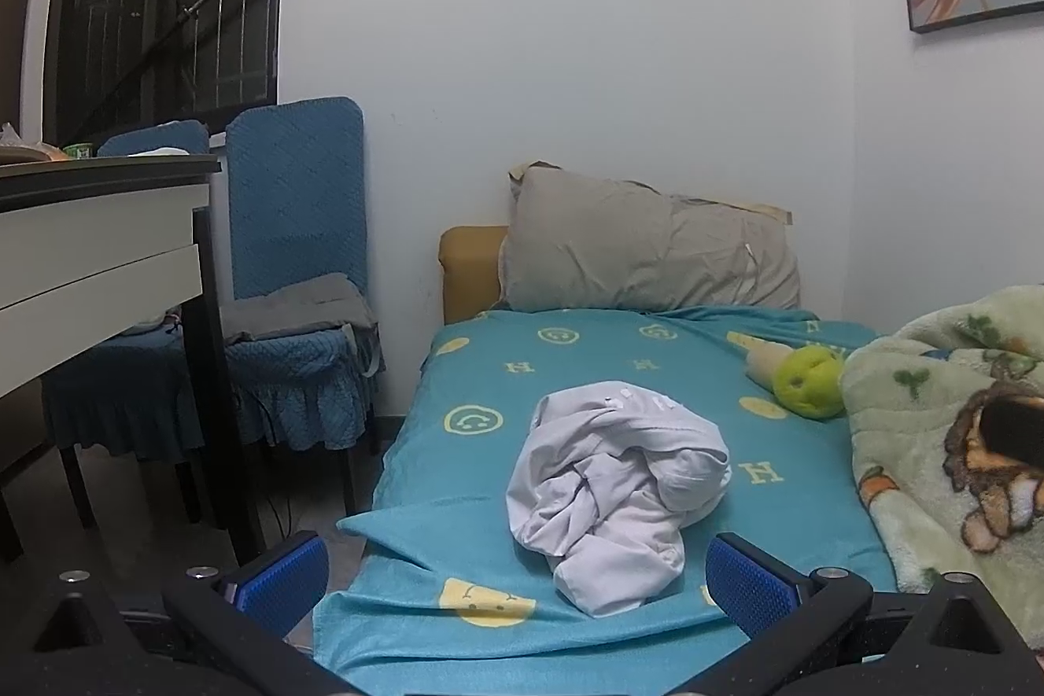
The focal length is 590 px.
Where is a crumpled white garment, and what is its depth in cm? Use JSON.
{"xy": [612, 487], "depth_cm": 44.0}
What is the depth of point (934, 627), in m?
0.068
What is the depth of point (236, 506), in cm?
88.2
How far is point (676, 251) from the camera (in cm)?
120.8
